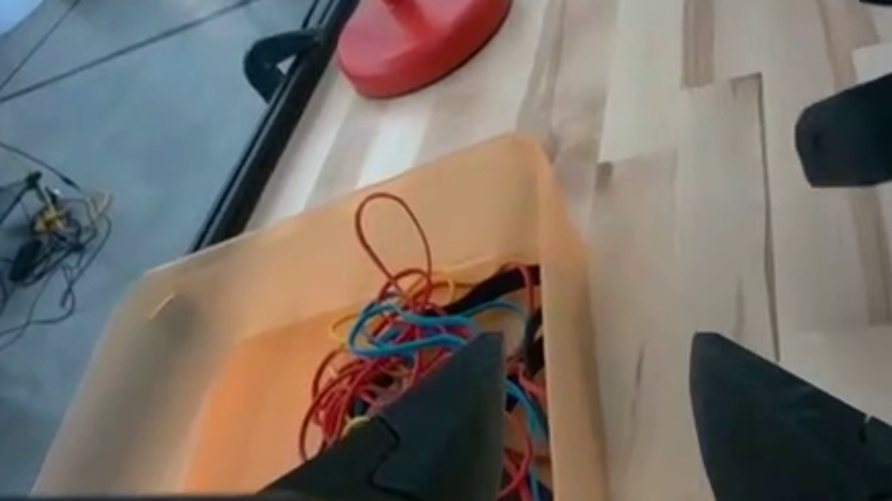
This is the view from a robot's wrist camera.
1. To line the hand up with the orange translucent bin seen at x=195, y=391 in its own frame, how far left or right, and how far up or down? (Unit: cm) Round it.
left 21 cm; down 15 cm
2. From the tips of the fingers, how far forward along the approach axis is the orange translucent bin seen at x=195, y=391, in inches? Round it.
around 9 in
